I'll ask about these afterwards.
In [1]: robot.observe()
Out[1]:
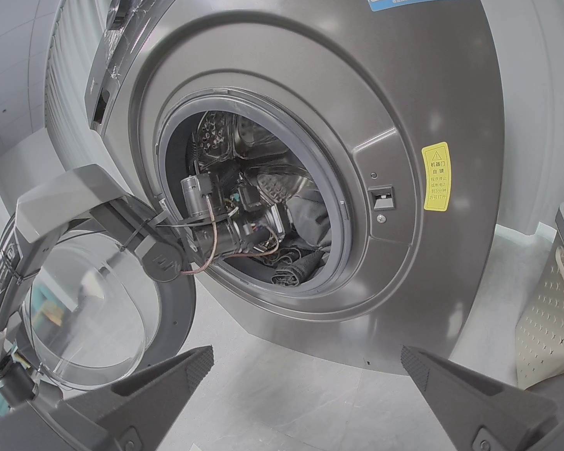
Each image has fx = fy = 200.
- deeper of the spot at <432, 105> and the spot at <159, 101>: the spot at <159, 101>
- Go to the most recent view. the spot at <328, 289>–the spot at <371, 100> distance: 24.2 cm
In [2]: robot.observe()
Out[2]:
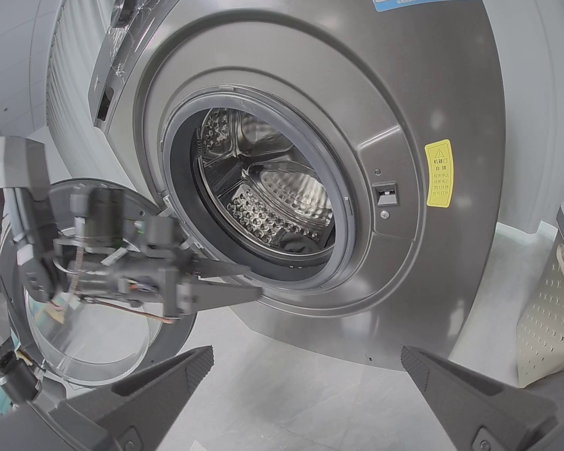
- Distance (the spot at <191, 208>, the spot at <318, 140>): 29.7 cm
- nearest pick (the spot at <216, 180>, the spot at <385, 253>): the spot at <385, 253>
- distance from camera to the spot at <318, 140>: 17.0 cm
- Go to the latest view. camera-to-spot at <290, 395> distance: 43.1 cm
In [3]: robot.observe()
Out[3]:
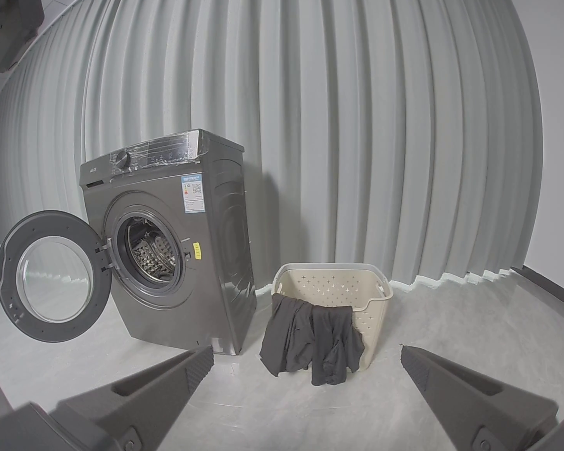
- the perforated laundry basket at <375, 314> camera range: 53.2 cm
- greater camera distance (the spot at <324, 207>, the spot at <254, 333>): the spot at <324, 207>
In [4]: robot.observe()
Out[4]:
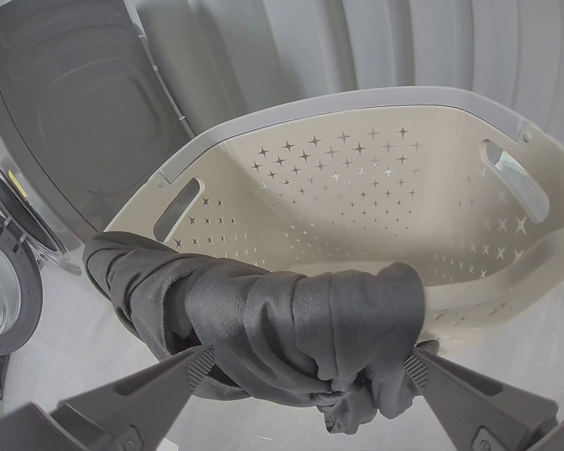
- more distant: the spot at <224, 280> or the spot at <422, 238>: the spot at <422, 238>
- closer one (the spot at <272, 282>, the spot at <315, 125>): the spot at <272, 282>
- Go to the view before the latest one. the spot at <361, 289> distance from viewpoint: 76.5 cm
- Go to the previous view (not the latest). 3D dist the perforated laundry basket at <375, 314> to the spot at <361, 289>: 23.8 cm
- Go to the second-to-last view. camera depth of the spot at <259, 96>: 104.1 cm
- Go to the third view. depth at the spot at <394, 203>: 104.6 cm
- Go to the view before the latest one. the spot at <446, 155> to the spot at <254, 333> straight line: 147.2 cm
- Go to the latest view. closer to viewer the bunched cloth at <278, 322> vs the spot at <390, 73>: the bunched cloth at <278, 322>
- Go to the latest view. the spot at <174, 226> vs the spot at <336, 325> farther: the spot at <174, 226>
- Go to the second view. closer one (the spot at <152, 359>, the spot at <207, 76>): the spot at <207, 76>
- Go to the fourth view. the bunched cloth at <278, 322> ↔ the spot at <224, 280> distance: 3.9 cm
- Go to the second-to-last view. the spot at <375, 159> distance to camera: 103.9 cm
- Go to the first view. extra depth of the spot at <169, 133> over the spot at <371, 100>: 12.1 cm
